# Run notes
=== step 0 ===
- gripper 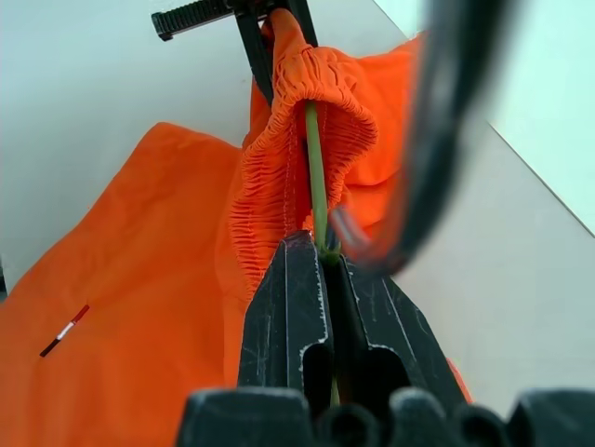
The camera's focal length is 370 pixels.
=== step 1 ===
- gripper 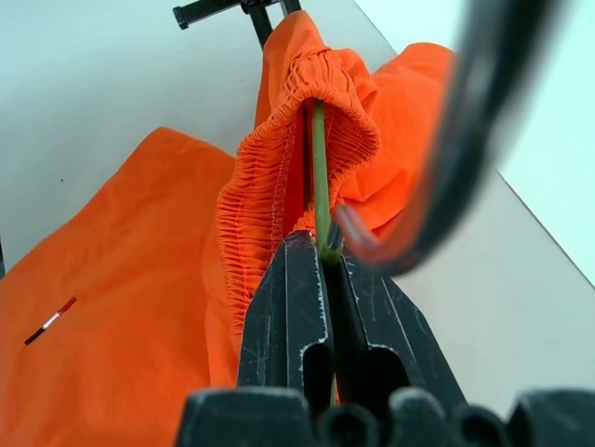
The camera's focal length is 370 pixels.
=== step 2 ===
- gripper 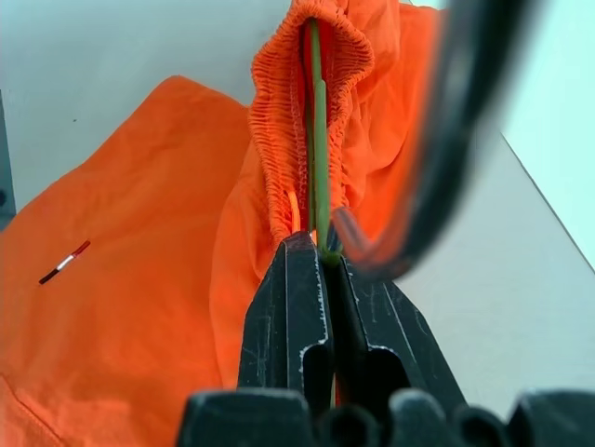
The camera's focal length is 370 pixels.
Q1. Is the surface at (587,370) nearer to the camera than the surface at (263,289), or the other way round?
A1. surface at (263,289)

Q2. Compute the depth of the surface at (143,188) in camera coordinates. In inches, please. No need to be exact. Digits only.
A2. 10

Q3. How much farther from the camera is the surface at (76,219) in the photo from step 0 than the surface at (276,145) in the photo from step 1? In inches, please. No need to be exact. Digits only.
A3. 6

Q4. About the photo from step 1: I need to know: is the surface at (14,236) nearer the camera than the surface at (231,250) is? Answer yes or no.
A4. No

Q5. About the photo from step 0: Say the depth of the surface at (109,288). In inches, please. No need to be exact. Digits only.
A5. 10

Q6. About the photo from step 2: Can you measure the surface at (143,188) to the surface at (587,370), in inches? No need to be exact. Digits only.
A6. 13

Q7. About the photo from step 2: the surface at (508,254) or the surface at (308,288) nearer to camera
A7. surface at (308,288)

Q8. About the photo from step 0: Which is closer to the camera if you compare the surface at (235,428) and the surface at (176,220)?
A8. surface at (235,428)

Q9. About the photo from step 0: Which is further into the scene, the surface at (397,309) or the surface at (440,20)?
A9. surface at (440,20)

